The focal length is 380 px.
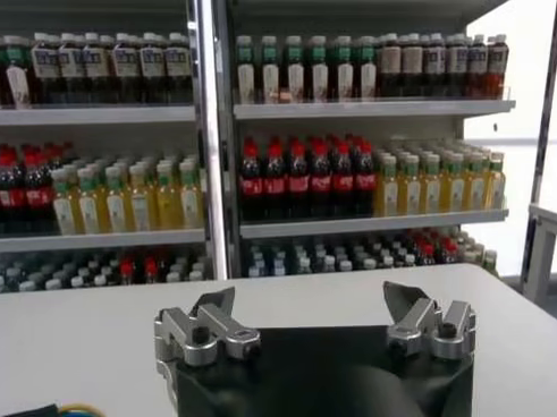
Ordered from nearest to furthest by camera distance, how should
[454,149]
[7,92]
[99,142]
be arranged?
[7,92], [454,149], [99,142]

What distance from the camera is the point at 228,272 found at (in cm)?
109.7

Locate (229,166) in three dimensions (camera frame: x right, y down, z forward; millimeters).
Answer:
(-134, -118, 1064)

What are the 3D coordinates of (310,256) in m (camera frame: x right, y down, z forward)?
(0.112, 0.167, 1.296)

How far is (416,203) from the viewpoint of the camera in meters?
1.19

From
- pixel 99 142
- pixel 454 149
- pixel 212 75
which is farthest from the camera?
pixel 99 142

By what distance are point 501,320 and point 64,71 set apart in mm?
1201

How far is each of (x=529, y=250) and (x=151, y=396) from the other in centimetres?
117.8

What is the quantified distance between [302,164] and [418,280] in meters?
0.62

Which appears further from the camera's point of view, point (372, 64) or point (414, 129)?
point (414, 129)

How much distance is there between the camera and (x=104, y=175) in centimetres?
118.5

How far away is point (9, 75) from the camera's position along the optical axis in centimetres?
106.7

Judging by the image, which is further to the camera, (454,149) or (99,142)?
(99,142)

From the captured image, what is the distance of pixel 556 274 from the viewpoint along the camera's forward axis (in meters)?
2.05

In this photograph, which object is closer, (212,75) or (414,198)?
(212,75)

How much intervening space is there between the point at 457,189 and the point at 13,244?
53.05 inches

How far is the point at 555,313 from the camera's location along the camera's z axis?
1.84 m

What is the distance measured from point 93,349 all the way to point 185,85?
0.85 metres

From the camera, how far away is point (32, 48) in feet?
3.55

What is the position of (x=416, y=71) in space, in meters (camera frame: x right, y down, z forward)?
(0.425, -0.419, 1.129)

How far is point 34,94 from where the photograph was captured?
109.7 cm

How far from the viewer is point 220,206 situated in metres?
1.04

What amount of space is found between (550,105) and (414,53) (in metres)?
0.42
